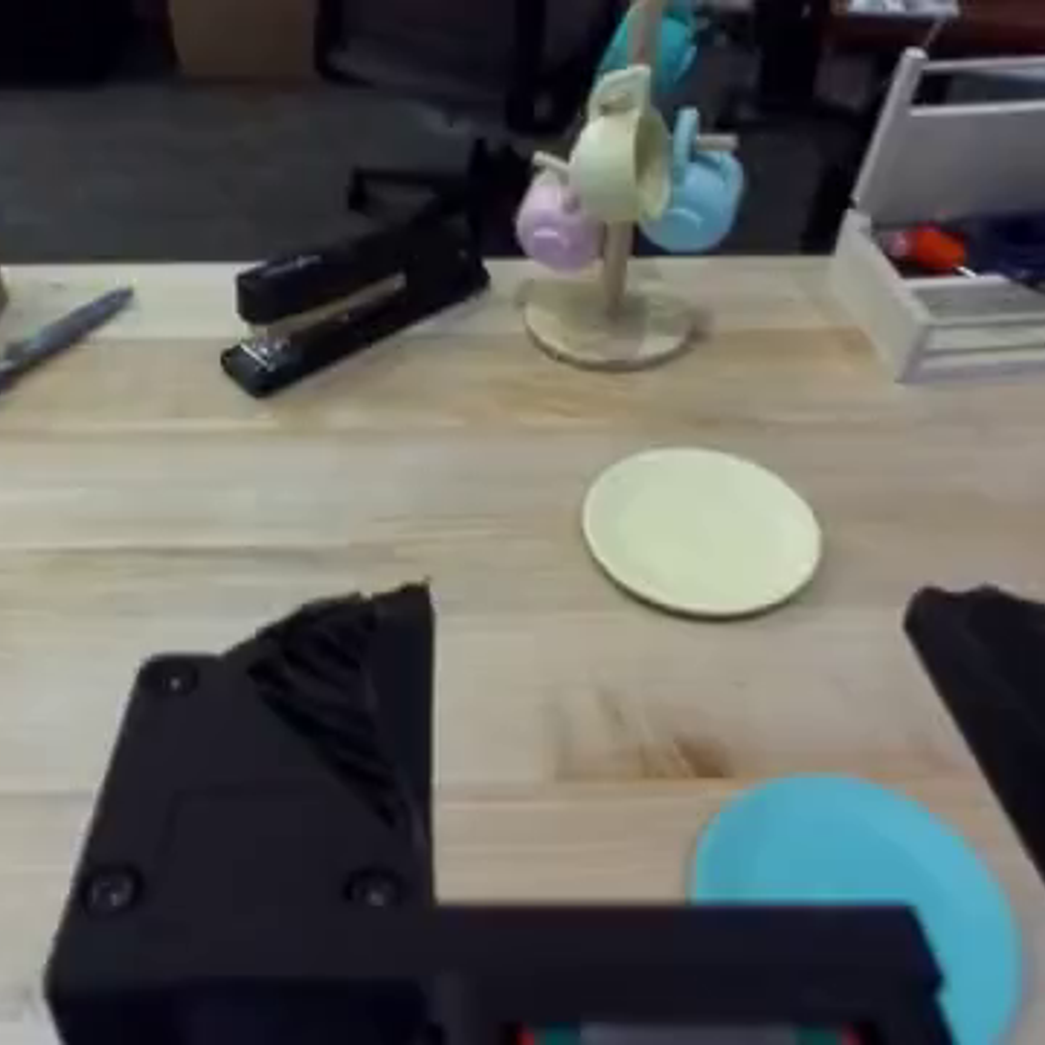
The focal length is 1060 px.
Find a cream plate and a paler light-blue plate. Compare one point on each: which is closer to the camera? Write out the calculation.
Cream plate: at (703, 532), depth ≈ 52.6 cm
Paler light-blue plate: at (820, 840), depth ≈ 40.7 cm
Compare the depths: 40.7 < 52.6
Answer: paler light-blue plate
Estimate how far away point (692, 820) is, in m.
0.418
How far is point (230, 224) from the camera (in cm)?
249.1
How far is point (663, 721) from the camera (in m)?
0.450
